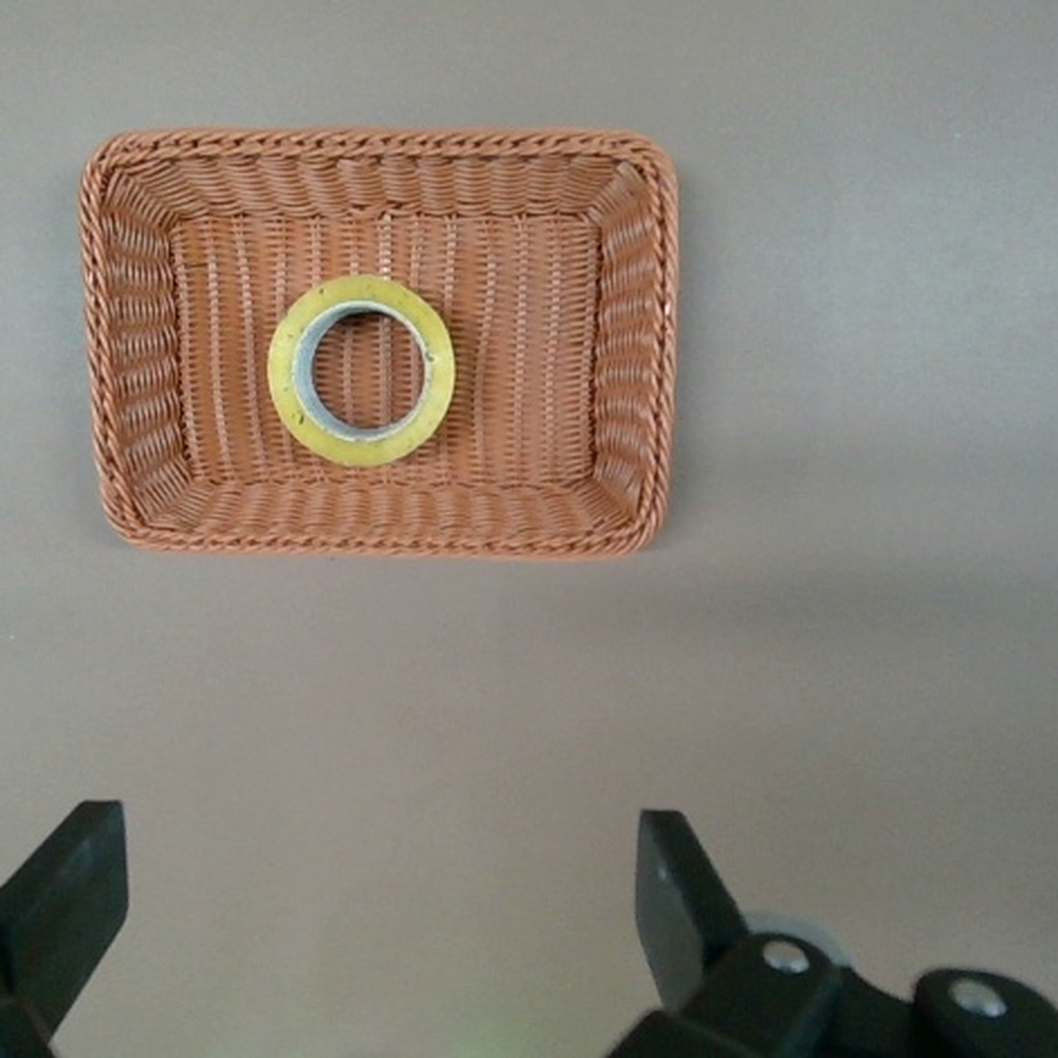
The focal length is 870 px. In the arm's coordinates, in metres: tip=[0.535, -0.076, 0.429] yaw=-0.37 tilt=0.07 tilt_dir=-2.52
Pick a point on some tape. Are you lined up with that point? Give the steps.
Tape: pixel (349, 295)
Where the gripper would land: (444, 543)
Gap right in the image ≈ -0.053 m
Gap up in the image ≈ 0.149 m
Image right, in the arm's axes = (cos(yaw), sin(yaw)) = (cos(-0.37), sin(-0.37)) = (0.932, -0.362)
Image up, in the arm's axes = (-sin(yaw), cos(yaw)) = (0.362, 0.932)
Move = gap right · image right + gap up · image up = -0.053 · (0.932, -0.362) + 0.149 · (0.362, 0.932) = (0.005, 0.158) m
New position = tip + move = (0.535, -0.076) + (0.005, 0.158) = (0.540, 0.082) m
Distance to move = √(0.005² + 0.158²) = 0.158 m
Lined up (within 0.02 m)? 0.158 ≥ 0.02, so no
